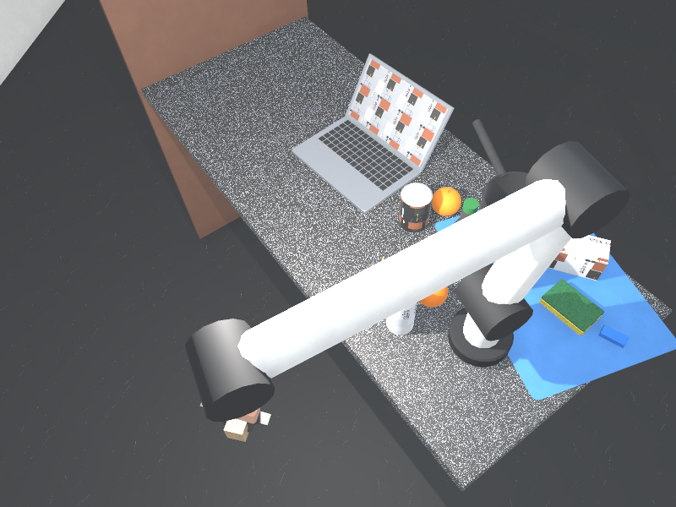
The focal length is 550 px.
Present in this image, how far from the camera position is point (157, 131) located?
185.0cm

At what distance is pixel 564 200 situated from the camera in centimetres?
79.3

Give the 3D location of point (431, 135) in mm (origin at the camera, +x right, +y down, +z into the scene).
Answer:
(239, -302, 1403)

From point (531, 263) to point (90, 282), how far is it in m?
1.89

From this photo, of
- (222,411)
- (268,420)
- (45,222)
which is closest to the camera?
(222,411)

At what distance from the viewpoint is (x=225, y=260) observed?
7.477 feet

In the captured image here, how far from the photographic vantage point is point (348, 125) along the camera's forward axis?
1.56 metres

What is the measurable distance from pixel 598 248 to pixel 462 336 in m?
0.37

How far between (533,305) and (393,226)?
0.38 meters

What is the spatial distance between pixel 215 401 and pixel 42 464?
1470 mm

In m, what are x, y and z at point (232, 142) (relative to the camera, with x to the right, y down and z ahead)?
(-0.299, -0.316, 1.556)

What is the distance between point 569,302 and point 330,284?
52.8 cm

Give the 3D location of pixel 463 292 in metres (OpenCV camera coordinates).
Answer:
(0.239, 0.075, 1.044)

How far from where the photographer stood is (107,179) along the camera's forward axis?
101.17 inches

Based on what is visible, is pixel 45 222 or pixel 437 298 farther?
pixel 45 222

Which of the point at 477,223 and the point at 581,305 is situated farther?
the point at 581,305

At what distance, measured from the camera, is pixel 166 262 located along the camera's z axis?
7.500 feet

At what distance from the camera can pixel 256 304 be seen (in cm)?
215.3

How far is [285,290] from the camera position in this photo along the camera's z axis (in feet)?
7.17

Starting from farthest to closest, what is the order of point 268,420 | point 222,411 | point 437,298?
point 437,298 → point 268,420 → point 222,411

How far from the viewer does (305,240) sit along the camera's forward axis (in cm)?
134.9

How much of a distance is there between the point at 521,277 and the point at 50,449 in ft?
5.62
